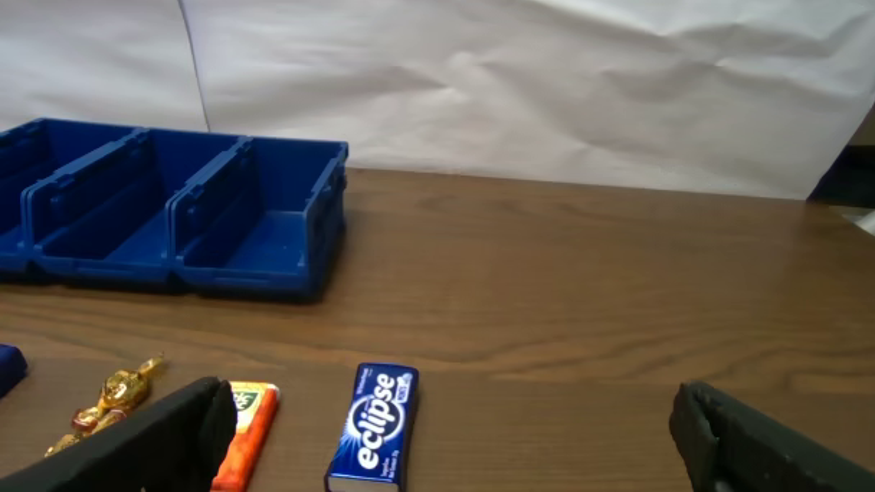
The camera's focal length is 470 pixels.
from the fingertips, is the blue mint box at pixel column 372, row 455 under 90 millimeters away
No
